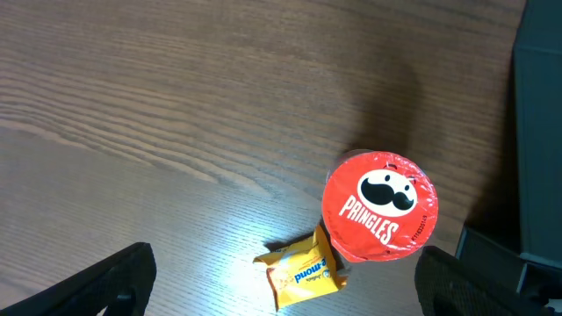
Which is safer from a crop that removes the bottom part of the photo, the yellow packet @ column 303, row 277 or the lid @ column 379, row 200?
the lid

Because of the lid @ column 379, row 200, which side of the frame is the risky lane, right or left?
right

